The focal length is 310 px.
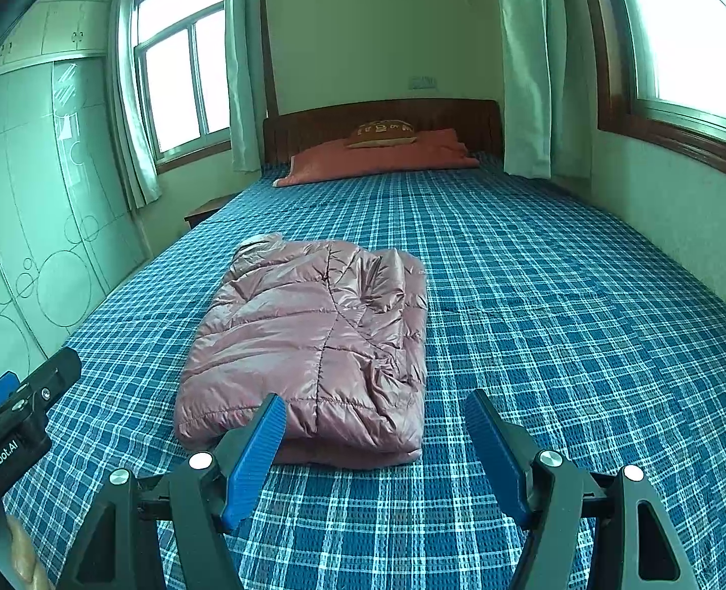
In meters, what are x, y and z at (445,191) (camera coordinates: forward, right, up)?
(0.990, 0.277, 0.357)

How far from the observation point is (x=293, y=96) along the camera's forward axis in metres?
1.693

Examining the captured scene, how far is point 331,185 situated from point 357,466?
118.8cm

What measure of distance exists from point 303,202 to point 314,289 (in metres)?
0.782

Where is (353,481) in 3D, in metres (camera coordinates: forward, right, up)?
(0.231, -0.009, -0.159)

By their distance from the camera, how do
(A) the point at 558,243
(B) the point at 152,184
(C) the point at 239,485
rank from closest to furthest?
(C) the point at 239,485, (A) the point at 558,243, (B) the point at 152,184

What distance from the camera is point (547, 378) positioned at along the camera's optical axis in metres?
0.293

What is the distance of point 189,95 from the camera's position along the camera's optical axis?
5.674ft

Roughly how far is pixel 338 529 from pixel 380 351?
6.30 inches

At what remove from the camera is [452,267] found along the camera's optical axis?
0.531 meters

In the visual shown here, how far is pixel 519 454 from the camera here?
7.4 centimetres

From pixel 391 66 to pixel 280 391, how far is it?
206.2 centimetres

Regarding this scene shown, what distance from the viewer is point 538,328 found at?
1.199ft

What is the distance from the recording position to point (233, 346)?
0.918ft

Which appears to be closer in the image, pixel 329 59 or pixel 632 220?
pixel 632 220

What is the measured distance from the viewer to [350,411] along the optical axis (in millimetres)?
218

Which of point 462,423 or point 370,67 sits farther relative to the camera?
point 370,67

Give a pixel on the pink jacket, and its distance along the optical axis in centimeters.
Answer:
(311, 344), 27.6 centimeters
